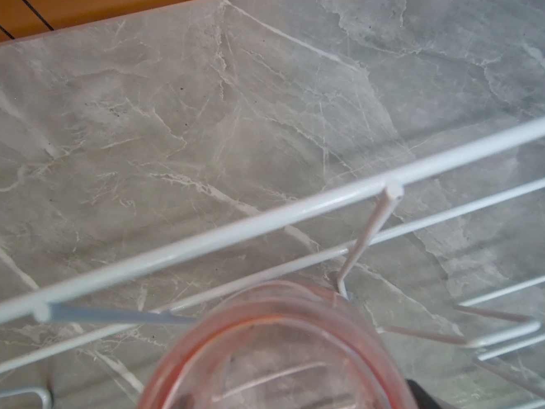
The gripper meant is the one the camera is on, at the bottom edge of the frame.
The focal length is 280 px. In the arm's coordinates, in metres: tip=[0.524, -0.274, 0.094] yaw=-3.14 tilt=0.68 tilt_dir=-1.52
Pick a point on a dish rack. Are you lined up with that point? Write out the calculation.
Dish rack: at (44, 303)
Going straight down, the gripper lands at: (290, 358)
Error right in the image ≈ -0.054 m
Error up in the image ≈ 0.030 m
Image right, in the arm's axes = (cos(yaw), sin(yaw)) = (cos(-3.14), sin(-3.14)) = (-1.000, -0.002)
Image up, in the arm's axes = (-sin(yaw), cos(yaw)) = (0.002, -1.000)
Move = error right * image right + error up * image up = -0.054 * (-1.000, -0.002) + 0.030 * (0.002, -1.000) = (0.054, -0.030) m
Goal = tip + move = (0.524, -0.274) + (0.054, -0.030) = (0.578, -0.304) m
Length of the move = sqrt(0.054^2 + (-0.030)^2) = 0.062 m
Lined up (within 0.02 m)? 0.062 >= 0.02, so no
